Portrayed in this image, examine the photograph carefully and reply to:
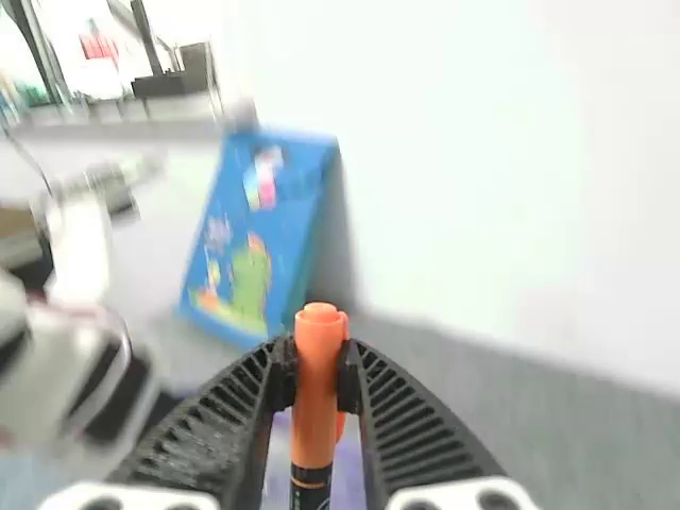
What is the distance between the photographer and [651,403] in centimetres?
43.7

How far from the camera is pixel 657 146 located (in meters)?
0.383

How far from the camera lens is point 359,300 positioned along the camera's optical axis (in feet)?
2.110

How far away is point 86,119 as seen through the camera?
889 mm

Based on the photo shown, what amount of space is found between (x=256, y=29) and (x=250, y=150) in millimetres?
147

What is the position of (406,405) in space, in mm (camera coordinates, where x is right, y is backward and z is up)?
(12, -100, -31)

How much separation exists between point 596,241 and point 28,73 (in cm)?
139.7

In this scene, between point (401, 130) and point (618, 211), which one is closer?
point (618, 211)

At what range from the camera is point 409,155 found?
52.2 centimetres

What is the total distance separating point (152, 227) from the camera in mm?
918

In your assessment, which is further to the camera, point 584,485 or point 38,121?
point 38,121

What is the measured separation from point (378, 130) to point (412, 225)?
0.114 metres

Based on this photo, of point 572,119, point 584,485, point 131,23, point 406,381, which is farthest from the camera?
point 131,23

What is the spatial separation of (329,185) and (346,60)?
0.143 m

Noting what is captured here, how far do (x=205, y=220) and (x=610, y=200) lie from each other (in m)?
0.493

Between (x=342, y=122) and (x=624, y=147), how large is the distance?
0.960ft

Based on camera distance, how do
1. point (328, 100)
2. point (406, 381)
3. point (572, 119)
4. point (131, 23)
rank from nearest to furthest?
point (406, 381) < point (572, 119) < point (328, 100) < point (131, 23)

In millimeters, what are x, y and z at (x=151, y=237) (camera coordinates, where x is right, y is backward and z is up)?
(-389, -934, 36)

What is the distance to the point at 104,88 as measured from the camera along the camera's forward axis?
915 millimetres

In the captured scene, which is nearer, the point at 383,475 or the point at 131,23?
the point at 383,475

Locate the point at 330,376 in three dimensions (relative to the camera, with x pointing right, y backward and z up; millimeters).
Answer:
(-5, -125, -32)

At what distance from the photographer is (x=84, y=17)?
87.4cm

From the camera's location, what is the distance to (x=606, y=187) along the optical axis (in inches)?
16.41
